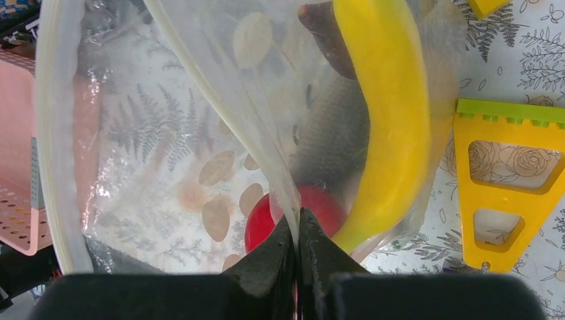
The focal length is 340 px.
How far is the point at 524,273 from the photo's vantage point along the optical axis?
0.27m

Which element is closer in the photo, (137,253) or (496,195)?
(496,195)

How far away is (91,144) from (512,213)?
43.9cm

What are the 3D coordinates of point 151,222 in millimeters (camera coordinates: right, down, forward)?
(-163, 78, 425)

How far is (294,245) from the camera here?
99 millimetres

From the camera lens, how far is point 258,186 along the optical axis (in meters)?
0.35

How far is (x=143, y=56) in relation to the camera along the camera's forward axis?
1.252 feet

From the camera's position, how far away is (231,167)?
1.193 feet

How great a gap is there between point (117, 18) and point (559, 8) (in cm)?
40.0

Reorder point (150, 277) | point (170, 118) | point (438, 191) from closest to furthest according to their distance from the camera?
point (150, 277)
point (438, 191)
point (170, 118)

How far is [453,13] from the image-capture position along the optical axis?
0.825 feet

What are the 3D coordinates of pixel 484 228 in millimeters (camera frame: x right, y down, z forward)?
(170, 58, 272)

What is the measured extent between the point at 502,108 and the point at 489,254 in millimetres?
119

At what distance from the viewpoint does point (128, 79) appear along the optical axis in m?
0.39

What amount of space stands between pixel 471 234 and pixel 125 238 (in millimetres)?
407

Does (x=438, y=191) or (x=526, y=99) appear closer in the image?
(x=526, y=99)

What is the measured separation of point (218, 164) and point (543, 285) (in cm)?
32.0

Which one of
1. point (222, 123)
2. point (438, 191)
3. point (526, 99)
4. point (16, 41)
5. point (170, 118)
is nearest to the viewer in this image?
point (526, 99)

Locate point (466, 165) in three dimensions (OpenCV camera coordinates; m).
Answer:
(0.144, 0.004, 0.257)

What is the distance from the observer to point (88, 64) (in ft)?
1.27

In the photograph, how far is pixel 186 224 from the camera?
40.3cm

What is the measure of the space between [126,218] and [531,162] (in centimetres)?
44.4

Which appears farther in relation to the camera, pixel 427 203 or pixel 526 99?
pixel 427 203
